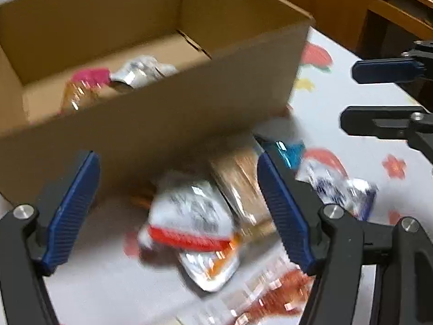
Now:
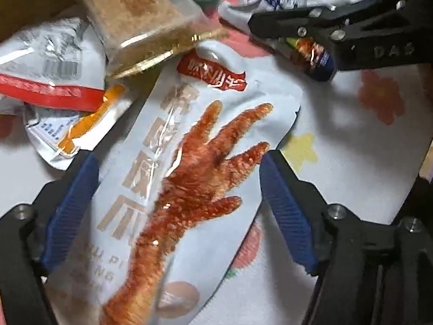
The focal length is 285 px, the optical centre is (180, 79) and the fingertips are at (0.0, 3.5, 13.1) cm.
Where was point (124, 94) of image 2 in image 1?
[243, 241]
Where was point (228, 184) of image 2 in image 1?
[300, 301]
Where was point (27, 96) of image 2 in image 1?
[183, 245]
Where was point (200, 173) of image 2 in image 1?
[287, 291]
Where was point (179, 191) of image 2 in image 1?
[272, 296]
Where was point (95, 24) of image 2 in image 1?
[225, 193]
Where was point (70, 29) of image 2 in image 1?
[206, 194]
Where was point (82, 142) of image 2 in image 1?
[225, 276]
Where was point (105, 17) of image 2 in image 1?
[236, 194]
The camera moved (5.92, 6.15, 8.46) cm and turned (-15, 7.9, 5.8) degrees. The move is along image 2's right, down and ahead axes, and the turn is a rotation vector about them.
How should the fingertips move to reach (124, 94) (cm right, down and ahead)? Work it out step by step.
In image 1: (243, 241)
Lens distortion: too large to triangulate
Depth ≈ 14.5 cm
Right of the camera = (x - centre x) · depth / focal length = (124 - 180) · 14.5 / 285 = -2.8 cm
Down from the camera = (y - centre y) · depth / focal length = (94 - 79) · 14.5 / 285 = 0.8 cm
Offset = (right, down, depth) - fingertips = (-2.8, 0.8, 14.5) - (0.0, 3.5, 13.1) = (-2.8, -2.7, 1.4) cm
Between the fingers? no
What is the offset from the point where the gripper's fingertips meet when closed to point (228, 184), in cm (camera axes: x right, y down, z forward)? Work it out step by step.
In image 1: (300, 301)
Lens distortion: too large to triangulate
Depth ≈ 12.1 cm
Right of the camera ≈ 2.2 cm
Down from the camera ≈ 4.7 cm
Offset = (right, down, depth) - fingertips = (2.2, 4.7, 12.1) - (0.0, 3.5, 13.1) = (2.2, 1.2, -1.0) cm
Between the fingers? maybe
